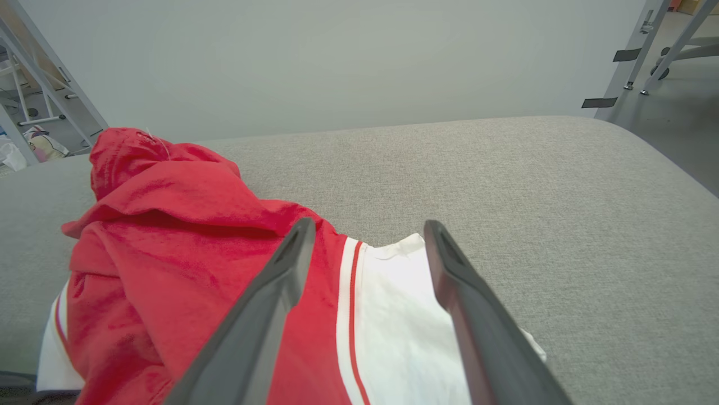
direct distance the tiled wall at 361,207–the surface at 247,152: not found
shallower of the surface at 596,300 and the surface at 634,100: the surface at 596,300
